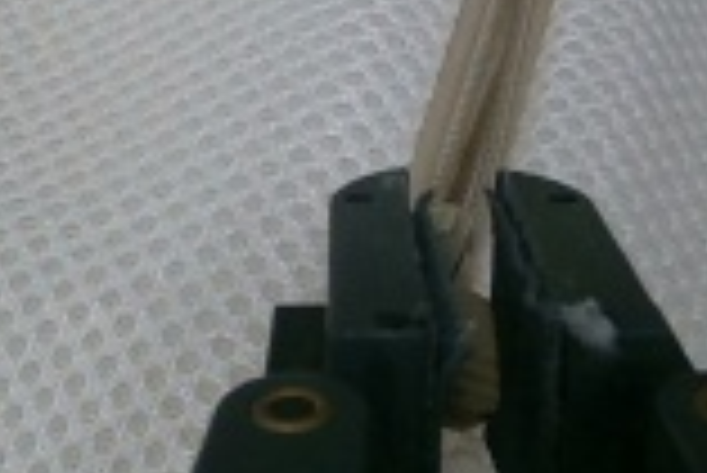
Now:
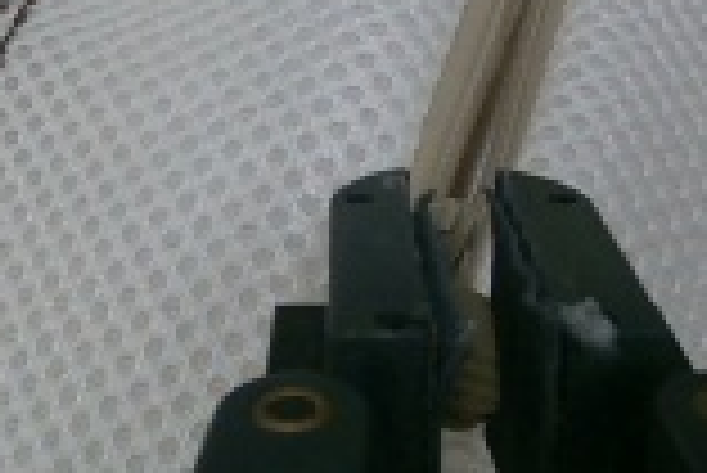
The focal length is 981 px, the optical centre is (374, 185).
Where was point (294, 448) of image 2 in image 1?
on the gripper
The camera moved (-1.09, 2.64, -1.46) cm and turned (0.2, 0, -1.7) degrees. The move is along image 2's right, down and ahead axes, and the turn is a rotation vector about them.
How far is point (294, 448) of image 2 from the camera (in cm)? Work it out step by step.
Match in image 1: it moves with the camera, so can't triangulate
Estimated depth ≈ 6.8 cm
